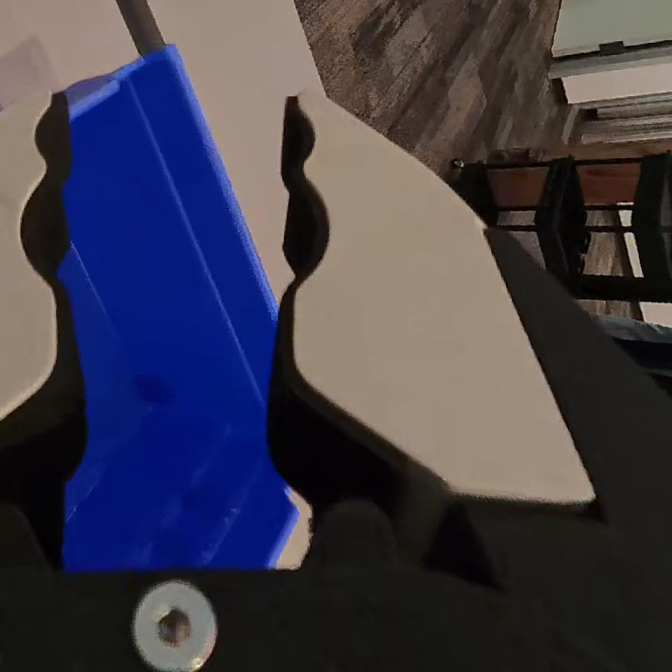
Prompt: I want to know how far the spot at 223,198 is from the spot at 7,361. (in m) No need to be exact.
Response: ~0.22 m

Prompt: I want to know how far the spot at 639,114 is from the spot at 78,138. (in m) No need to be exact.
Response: ~4.78 m

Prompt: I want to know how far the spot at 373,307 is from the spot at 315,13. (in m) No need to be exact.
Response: ~1.97 m

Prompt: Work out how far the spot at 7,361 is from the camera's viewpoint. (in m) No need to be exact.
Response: ~0.07 m

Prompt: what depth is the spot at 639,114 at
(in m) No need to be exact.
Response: ~4.47 m

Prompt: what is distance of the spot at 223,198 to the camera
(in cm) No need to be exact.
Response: ~28 cm

